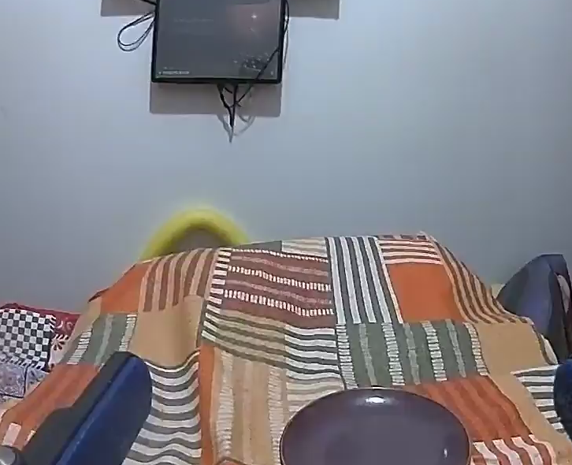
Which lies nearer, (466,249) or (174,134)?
(174,134)

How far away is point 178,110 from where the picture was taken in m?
1.464

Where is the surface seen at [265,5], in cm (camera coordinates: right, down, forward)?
(-7.5, -66.6, 132.5)

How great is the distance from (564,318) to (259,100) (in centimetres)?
128.9

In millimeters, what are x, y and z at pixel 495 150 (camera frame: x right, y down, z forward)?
(752, -296, 1622)

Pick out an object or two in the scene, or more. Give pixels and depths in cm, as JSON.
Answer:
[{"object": "empty purple plate", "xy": [374, 451], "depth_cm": 46.0}]

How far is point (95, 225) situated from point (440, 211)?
1190 mm

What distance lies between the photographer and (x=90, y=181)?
148.8 cm

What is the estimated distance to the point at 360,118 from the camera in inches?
60.53

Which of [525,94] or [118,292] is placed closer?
[118,292]

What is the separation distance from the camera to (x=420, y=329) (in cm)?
71.4

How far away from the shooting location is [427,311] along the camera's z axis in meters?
0.756

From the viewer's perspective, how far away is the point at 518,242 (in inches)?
68.57

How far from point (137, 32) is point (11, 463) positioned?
151.8 centimetres

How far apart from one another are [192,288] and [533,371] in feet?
1.670

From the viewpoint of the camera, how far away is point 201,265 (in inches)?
31.41

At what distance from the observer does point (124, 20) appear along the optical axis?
4.460 ft
